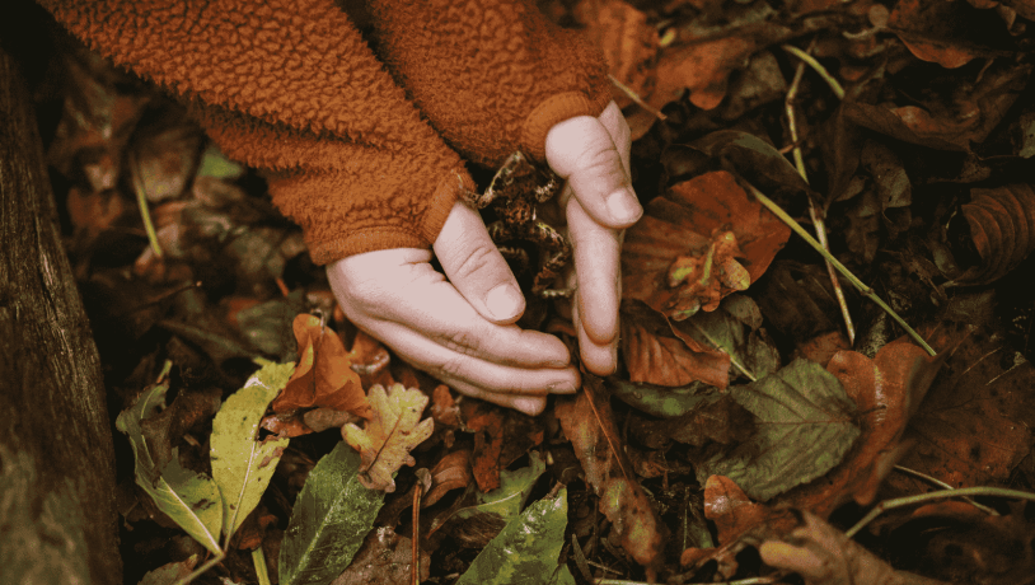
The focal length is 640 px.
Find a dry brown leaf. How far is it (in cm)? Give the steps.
Pixel: (612, 472)
Opposite edges: (584, 375), (655, 569)
Apparent span = √((655 − 584)² + (569 − 375)²) = 207 px
Real span ≈ 8.2 cm
Distance = focal length × real span ÷ apparent span = 640 × 8.2 ÷ 207 = 25.4 cm
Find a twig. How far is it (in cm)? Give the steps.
Pixel: (811, 206)
Opposite edges: (809, 46), (849, 344)
Apparent span = √((849 − 809)² + (344 − 46)²) = 301 px
Real span ≈ 14.5 cm
Distance = focal length × real span ÷ apparent span = 640 × 14.5 ÷ 301 = 30.8 cm
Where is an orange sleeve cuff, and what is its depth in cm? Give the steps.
Pixel: (555, 117)
Opposite edges: (521, 141), (608, 96)
Apparent span = √((608 − 521)² + (141 − 96)²) = 98 px
Real span ≈ 3.9 cm
Distance = focal length × real span ÷ apparent span = 640 × 3.9 ÷ 98 = 25.5 cm
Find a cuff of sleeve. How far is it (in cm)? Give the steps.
Pixel: (396, 233)
Opposite edges: (313, 262), (476, 187)
Apparent span = √((476 − 313)² + (262 − 187)²) = 179 px
Real span ≈ 7.5 cm
Distance = focal length × real span ÷ apparent span = 640 × 7.5 ÷ 179 = 26.8 cm
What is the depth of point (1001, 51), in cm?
27.7
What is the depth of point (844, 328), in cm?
27.9
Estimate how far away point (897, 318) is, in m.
0.26
